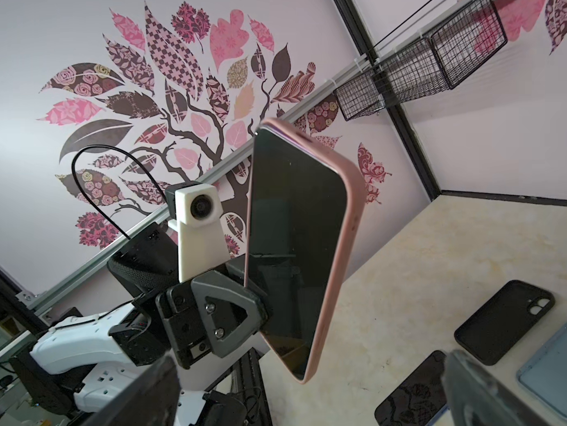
> Which would the camera see as farther away: the surface at 329,39 or the surface at 498,81? Return JSON.
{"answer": "surface at 329,39"}
> Which would the camera see as farther away: the surface at 561,263 or the surface at 435,16? Return JSON.
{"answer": "surface at 435,16"}
> Which would the camera see as farther away: the surface at 62,45 or the surface at 344,230? Return JSON.
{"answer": "surface at 62,45"}
> Need depth of the surface at 307,161 from the camera. Answer in cm. Round it. Return JSON.
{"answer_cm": 12}
